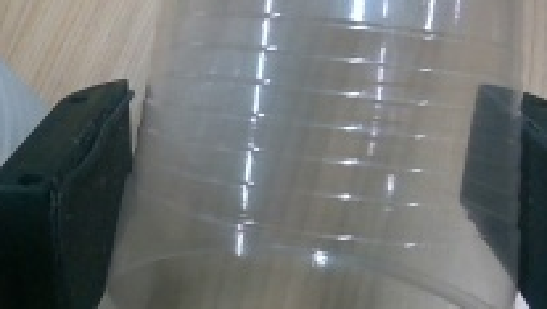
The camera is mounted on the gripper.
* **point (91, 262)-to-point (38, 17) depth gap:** 133 millimeters
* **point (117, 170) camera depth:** 93 millimeters
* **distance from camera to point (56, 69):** 206 millimeters
